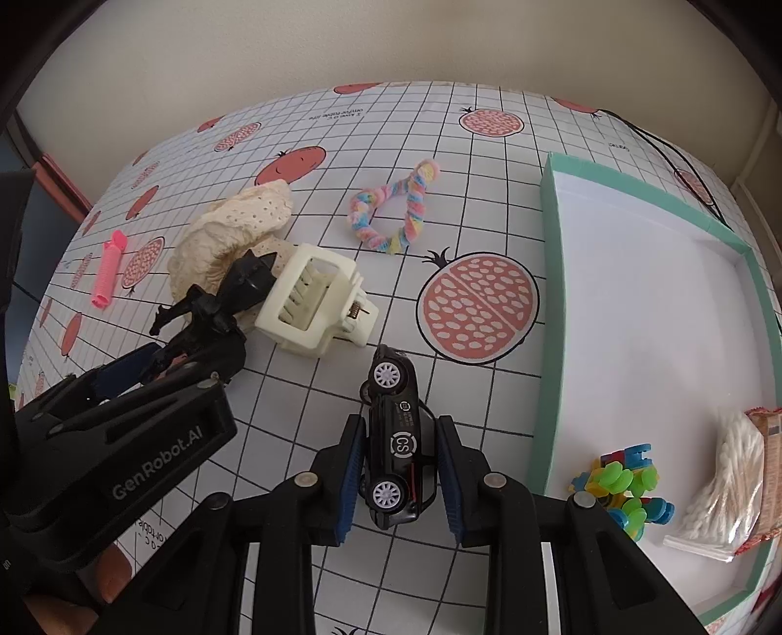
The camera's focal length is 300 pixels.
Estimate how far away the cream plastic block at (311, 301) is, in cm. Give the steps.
True size: about 5.3 cm
Edges: (274, 284), (372, 328)
Apparent size = sqrt((372 - 274)^2 + (328 - 284)^2) = 107 px
Distance = focal length * true size / apparent size = 300 * 5.3 / 107 = 14.9 cm
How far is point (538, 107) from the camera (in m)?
0.23
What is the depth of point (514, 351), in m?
0.14
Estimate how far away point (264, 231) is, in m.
0.16
